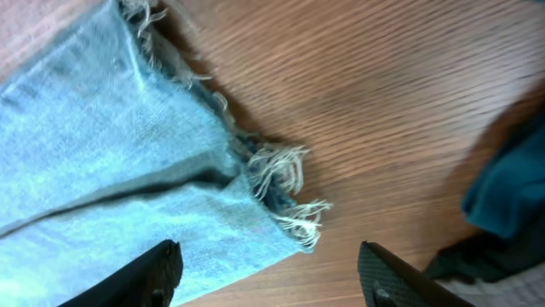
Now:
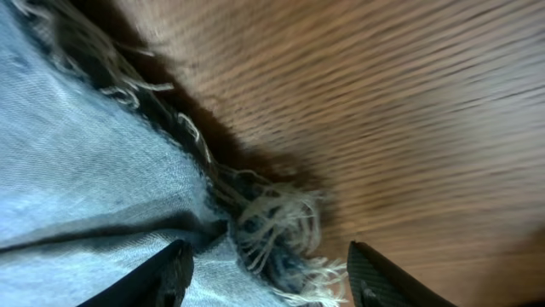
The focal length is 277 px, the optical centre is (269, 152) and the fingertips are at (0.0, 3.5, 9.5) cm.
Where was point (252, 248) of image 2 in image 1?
[257, 182]
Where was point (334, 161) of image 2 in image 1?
[307, 129]
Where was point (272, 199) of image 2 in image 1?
[269, 153]
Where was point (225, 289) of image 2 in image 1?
[237, 224]
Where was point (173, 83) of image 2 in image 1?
[211, 76]
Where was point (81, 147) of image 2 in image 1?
[144, 121]
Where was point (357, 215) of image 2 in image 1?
[326, 169]
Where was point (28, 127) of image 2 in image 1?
[113, 107]
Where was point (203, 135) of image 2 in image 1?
[228, 105]
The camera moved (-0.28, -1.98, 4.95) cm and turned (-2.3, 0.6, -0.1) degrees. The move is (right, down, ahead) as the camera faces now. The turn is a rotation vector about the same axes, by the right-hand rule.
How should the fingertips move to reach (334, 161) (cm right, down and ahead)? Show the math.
Same point in image 1: (307, 129)
Lens distortion: small
Corrected for the turn = (307, 129) rotated by (2.3, -0.6, 0.1) degrees = (304, 118)
Parallax in y = 118 − 161 = -43 px
Pixels from centre = 118 − 152 = -34 px
Depth = (focal length × move down − pixels from centre × move ahead) ÷ parallax = (277 × (-1.98) − (-34) × 4.95) ÷ (-43) = (-548.46 − (-168.3)) ÷ (-43) = -380.16 ÷ (-43) = 8.8 cm
Right of the camera = (x − centre x) × depth ÷ focal length = (334 − 269) × 8.8 ÷ 277 = 2.1 cm
Down from the camera = (y − centre y) × depth ÷ focal length = (161 − 152) × 8.8 ÷ 277 = 0.3 cm
Offset = (right, down, depth) − fingertips = (2.1, 0.3, 8.8) − (0.0, 3.5, 9.5) = (2.1, -3.2, -0.7) cm
If I closed now, would that point be between the fingertips? no
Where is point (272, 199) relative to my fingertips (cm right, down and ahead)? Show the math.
Same point in image 1: (269, 153)
Lens distortion: small
Corrected for the turn = (269, 153) rotated by (2.3, -0.6, 0.1) degrees = (266, 142)
Parallax in y = 142 − 199 = -57 px
Pixels from centre = 142 − 152 = -10 px
Depth = (focal length × move down − pixels from centre × move ahead) ÷ parallax = (277 × (-1.98) − (-10) × 4.95) ÷ (-57) = (-548.46 − (-49.5)) ÷ (-57) = -498.96 ÷ (-57) = 8.8 cm
Right of the camera = (x − centre x) × depth ÷ focal length = (272 − 269) × 8.8 ÷ 277 = 0.1 cm
Down from the camera = (y − centre y) × depth ÷ focal length = (199 − 152) × 8.8 ÷ 277 = 1.5 cm
Offset = (right, down, depth) − fingertips = (0.1, 1.5, 8.8) − (0.0, 3.5, 9.5) = (0.1, -2.0, -0.7) cm
If I closed now, would that point be between the fingertips? no
